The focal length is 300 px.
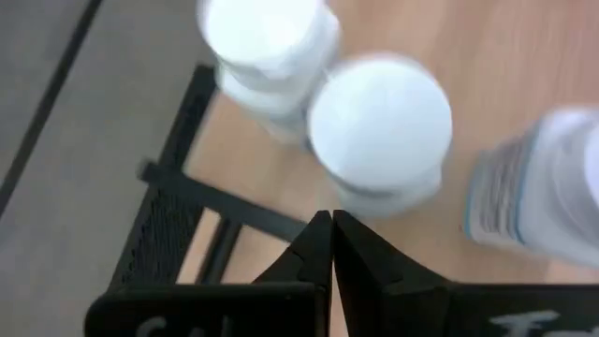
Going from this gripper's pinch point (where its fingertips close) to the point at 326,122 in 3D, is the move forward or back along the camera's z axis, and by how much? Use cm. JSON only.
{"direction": "back", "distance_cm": 1.8}

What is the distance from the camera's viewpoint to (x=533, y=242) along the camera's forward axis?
4.00 inches

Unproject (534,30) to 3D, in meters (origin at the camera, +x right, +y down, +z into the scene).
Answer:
(0.123, -0.075, 0.158)

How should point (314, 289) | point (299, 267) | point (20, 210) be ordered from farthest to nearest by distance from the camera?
point (20, 210), point (299, 267), point (314, 289)

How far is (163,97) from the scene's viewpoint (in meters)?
1.26

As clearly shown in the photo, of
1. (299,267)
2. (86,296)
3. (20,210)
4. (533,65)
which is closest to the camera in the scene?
(299,267)

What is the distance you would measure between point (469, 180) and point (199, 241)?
258 mm

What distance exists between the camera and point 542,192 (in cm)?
9.2

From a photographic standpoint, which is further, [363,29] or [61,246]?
[61,246]

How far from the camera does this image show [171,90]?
126.4 centimetres

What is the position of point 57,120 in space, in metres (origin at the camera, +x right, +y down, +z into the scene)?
(-1.089, -0.230, 1.332)

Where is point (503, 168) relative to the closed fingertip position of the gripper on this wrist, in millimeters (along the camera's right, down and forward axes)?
(68, -20, 8)

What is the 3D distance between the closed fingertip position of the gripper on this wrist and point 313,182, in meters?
0.05

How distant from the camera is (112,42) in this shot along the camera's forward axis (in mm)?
1352

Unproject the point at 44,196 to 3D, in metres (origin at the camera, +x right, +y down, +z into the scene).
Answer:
(-1.108, 0.104, 1.287)

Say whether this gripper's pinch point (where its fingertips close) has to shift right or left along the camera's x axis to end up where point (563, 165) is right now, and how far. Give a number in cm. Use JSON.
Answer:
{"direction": "right", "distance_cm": 6.4}

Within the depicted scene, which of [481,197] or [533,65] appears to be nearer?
[481,197]

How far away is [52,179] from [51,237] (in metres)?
0.25

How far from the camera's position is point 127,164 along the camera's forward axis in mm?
1242

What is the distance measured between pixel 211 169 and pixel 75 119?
150.5 cm

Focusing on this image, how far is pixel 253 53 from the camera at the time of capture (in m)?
0.09

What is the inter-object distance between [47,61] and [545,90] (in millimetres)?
1858

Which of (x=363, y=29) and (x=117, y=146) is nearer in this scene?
(x=363, y=29)

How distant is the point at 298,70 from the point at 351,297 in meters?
0.07

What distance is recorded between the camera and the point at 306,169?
0.16m

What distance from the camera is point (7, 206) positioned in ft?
4.29

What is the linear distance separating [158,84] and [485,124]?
1372mm
